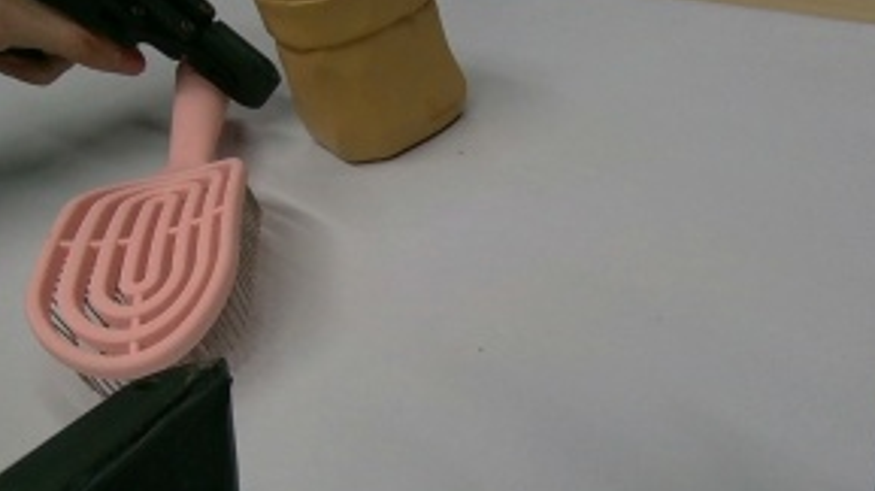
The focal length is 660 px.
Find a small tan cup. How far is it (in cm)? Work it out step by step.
Position in the image: (367, 62)
Endpoints: (288, 80), (440, 28)
Span in pixels = sqrt((440 - 288)^2 + (80 - 28)^2) = 161 px
Actual span ≈ 7.2 cm
Depth = focal length * actual span / span in pixels = 660 * 7.2 / 161 = 29.5 cm
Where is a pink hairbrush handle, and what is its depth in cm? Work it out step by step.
Position in the image: (198, 98)
Endpoints: (172, 116), (223, 121)
Span in pixels = sqrt((223 - 172)^2 + (121 - 116)^2) = 51 px
Actual span ≈ 2.3 cm
Depth = focal length * actual span / span in pixels = 660 * 2.3 / 51 = 29.8 cm
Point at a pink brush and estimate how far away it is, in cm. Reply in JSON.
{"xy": [143, 265], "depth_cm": 23.2}
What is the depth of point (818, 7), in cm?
39.0
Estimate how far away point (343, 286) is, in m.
0.255
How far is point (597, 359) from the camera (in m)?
0.211
